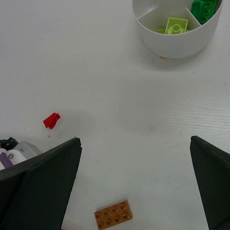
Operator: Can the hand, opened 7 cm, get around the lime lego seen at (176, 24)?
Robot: yes
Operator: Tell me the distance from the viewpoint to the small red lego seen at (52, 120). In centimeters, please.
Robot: It's roughly 39.3 cm from the lens.
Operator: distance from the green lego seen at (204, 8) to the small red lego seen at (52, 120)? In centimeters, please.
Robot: Around 36.0 cm.
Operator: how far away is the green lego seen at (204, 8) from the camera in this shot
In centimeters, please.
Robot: Depth: 32.0 cm.
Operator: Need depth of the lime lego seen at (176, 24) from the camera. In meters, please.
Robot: About 0.303 m.
